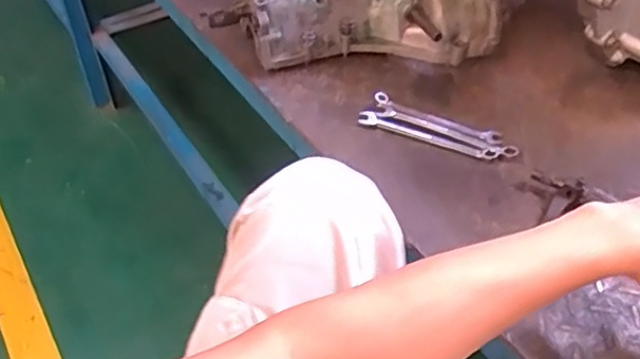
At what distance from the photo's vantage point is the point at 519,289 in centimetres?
39.8

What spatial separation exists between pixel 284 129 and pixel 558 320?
0.367 m

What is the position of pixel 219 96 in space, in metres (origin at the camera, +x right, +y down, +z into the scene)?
(-0.297, -0.244, 1.868)

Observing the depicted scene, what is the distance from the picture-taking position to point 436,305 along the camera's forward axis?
376mm

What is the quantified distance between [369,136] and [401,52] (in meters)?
0.157

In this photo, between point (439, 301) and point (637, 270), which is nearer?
point (439, 301)

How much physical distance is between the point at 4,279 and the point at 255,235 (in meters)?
1.162

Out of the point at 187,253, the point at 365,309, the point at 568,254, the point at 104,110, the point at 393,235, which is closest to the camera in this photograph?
the point at 365,309

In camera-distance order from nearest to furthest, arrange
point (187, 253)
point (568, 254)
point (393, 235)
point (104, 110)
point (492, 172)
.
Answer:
point (568, 254), point (393, 235), point (492, 172), point (187, 253), point (104, 110)

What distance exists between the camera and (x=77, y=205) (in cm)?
153.9

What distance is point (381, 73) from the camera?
0.813 m

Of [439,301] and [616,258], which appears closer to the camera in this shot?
[439,301]

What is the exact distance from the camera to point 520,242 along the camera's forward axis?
16.57 inches

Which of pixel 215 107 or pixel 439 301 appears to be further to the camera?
pixel 215 107

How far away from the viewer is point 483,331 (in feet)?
1.280

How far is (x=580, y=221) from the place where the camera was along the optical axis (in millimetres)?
432

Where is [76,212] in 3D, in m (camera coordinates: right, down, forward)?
(-0.586, 0.080, 1.529)

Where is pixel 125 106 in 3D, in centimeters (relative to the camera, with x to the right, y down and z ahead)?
(-55.4, -20.9, 180.5)

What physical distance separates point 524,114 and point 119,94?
129.9 centimetres

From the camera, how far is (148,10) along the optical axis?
1730mm

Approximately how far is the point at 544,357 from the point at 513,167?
23.2 centimetres

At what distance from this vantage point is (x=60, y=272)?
1.448m

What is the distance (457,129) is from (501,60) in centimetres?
16.9
